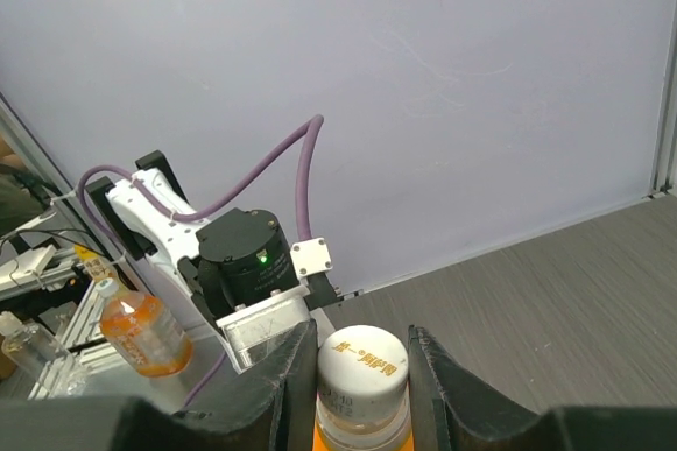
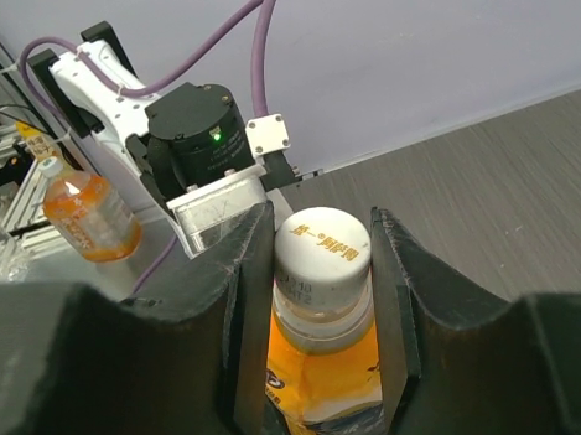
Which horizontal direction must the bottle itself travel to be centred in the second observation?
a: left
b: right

b: right

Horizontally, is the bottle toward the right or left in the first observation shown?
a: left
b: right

a: left

